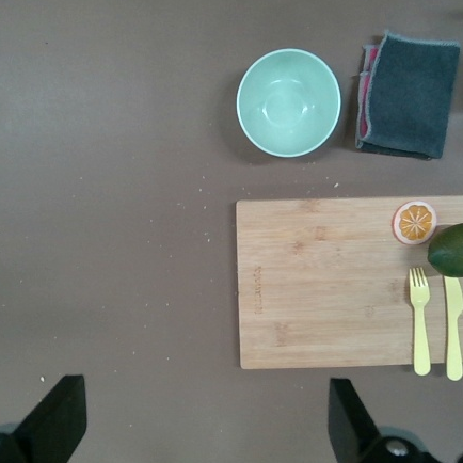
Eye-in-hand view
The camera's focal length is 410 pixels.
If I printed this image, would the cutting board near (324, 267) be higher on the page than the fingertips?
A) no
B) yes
B
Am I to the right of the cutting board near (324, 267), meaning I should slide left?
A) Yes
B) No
B
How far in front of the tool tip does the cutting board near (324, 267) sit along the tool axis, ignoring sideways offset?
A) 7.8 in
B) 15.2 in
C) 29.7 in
B
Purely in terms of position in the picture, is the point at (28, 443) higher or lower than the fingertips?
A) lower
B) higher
A
